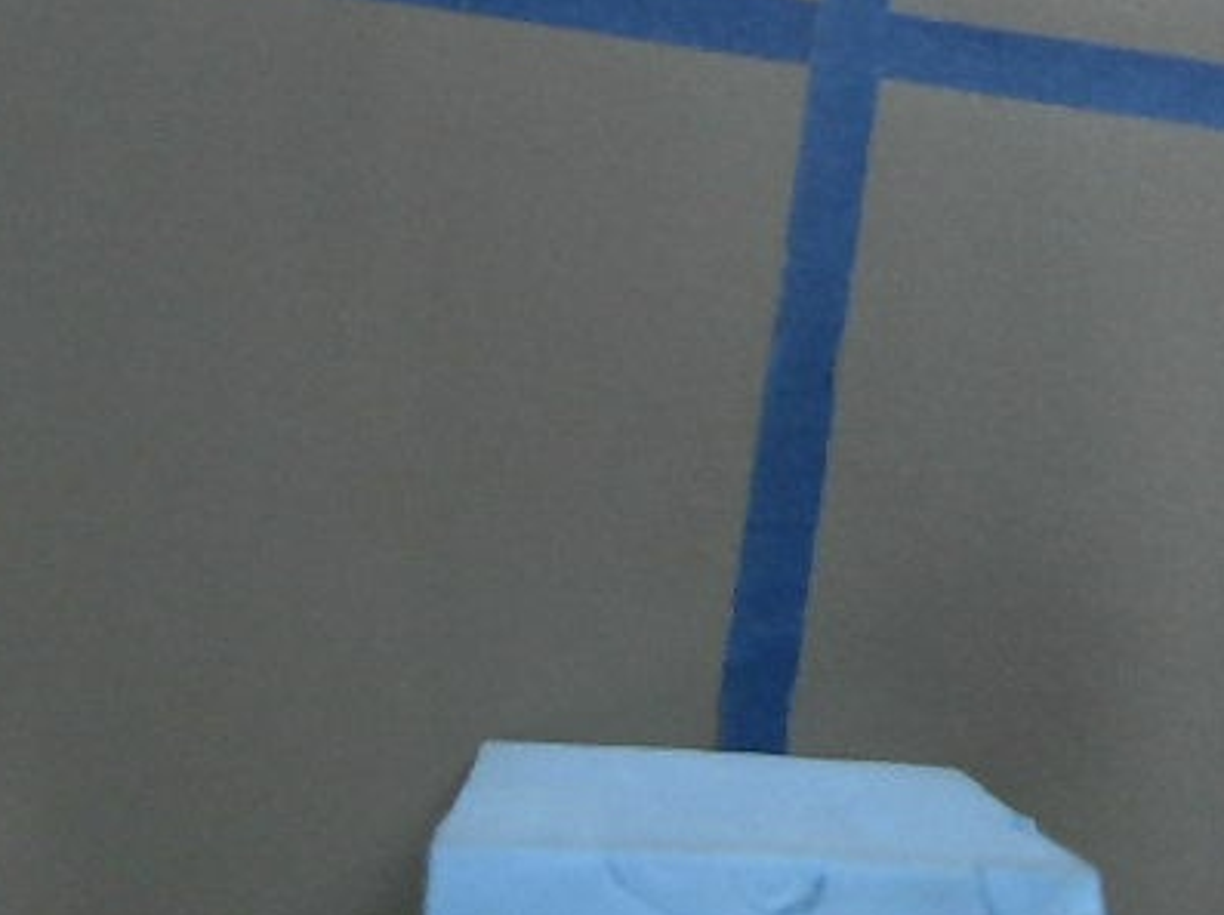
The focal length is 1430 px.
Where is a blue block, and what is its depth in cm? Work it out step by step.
Position in the image: (602, 876)
Endpoints: (430, 874), (1092, 874)
Apparent span = 1092 - 430 = 662 px
Actual span ≈ 5.8 cm
Distance from the camera = focal length × actual span / apparent span = 1430 × 5.8 / 662 = 12.5 cm
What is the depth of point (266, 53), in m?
0.195
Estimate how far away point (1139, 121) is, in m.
0.198
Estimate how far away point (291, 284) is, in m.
0.191
